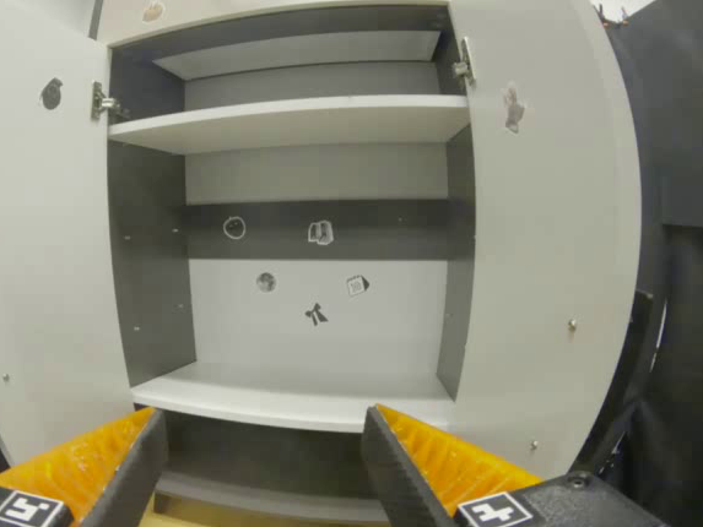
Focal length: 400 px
Of the surface at (195,466) and the surface at (480,104), the shallower in depth is the surface at (480,104).
Of the surface at (306,494) and the surface at (391,120), the shallower in depth is the surface at (391,120).
Of the surface at (144,227) and the surface at (282,272), the shallower in depth is the surface at (144,227).
The surface at (432,277) lies at roughly 75.8 cm from the camera.
Measured in 3D, the distance from the surface at (144,227) to the surface at (432,277) is 53.6 cm.
